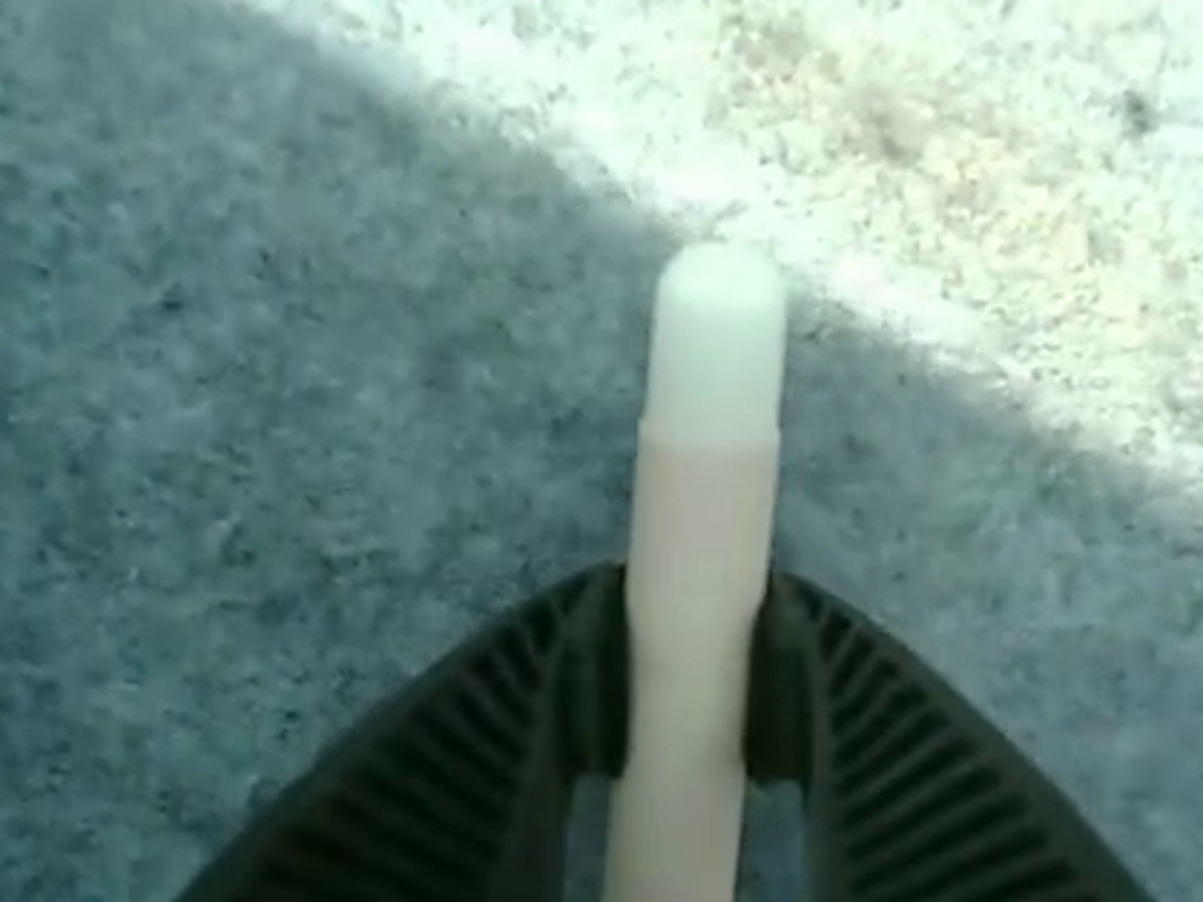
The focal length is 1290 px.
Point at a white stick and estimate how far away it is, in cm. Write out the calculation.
Pixel: (707, 472)
Edges: (631, 646), (748, 657)
Apparent size = √((748 - 631)² + (657 - 646)²) = 118 px
Physical size ≈ 1.2 cm
Depth = focal length · physical size / apparent size = 1290 · 1.2 / 118 = 13.1 cm
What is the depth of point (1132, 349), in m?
0.145
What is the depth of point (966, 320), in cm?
14.5
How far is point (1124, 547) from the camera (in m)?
0.153
